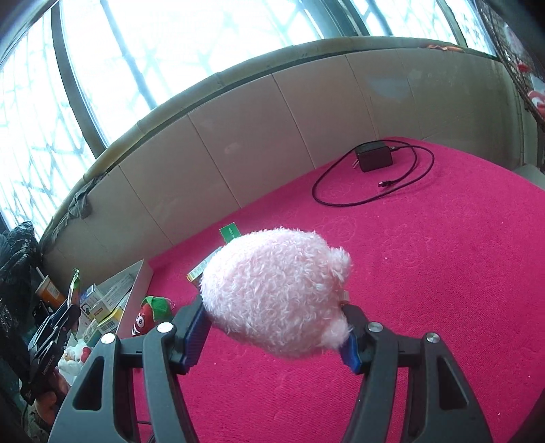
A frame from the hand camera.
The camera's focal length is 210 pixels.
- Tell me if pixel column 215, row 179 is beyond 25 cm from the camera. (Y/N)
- Y.
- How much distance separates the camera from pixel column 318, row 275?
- Looks like 8.3 cm.
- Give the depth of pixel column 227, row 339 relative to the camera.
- Estimated at 21.2 cm.
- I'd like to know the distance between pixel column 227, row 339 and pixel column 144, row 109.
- 67.5 cm
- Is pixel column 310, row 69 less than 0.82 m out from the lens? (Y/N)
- Y.
